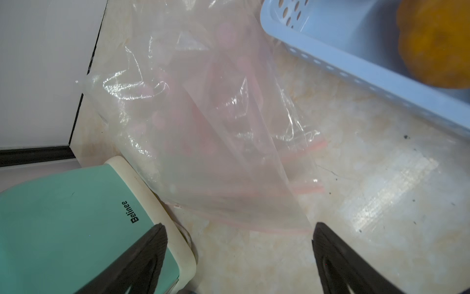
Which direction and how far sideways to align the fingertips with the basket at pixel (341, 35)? Right: 4.5 in.
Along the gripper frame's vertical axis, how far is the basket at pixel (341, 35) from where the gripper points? Up: 4.1 in.
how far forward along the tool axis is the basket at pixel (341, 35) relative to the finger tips 5.8 in.
